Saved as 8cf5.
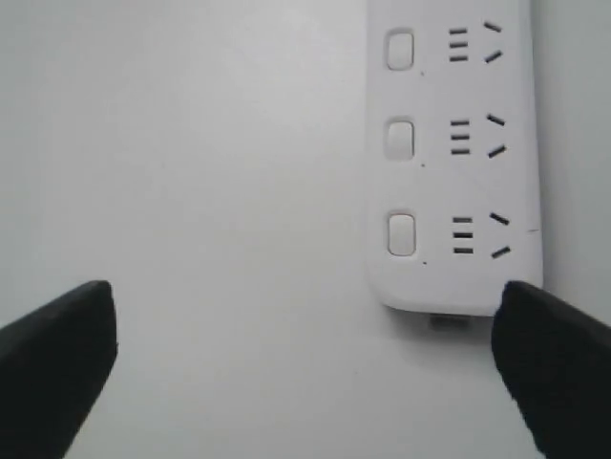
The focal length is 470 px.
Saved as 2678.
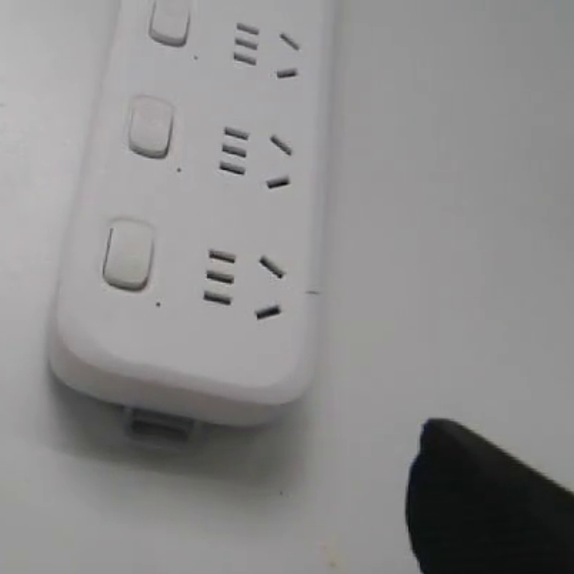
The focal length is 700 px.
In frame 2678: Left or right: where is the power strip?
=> Left
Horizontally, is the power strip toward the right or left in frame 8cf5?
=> Right
